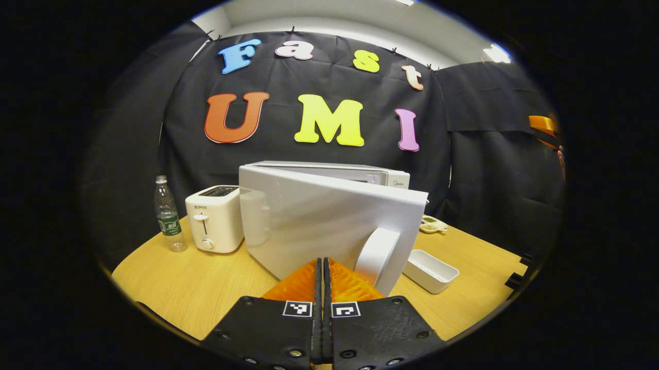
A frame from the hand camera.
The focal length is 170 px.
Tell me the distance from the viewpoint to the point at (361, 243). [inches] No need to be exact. The depth is 6 inches.
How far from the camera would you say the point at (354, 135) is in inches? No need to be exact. Somewhere near 30 inches.
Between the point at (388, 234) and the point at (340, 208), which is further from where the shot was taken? Farther: the point at (340, 208)
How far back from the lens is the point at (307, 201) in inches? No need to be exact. It's 7 inches away.
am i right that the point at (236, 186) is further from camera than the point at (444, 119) no
